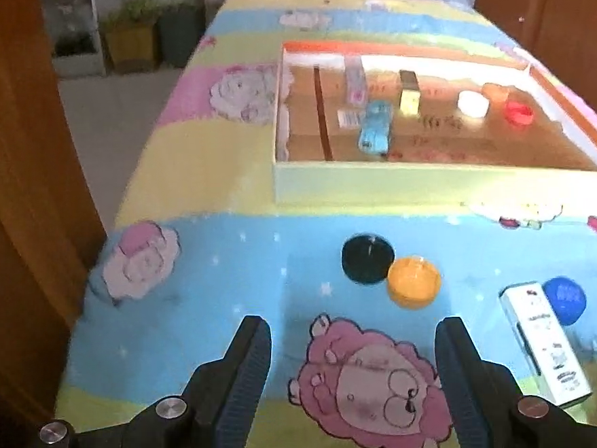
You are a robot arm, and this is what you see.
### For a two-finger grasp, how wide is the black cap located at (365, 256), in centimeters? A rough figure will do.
3 cm

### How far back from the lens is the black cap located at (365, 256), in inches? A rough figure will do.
9 in

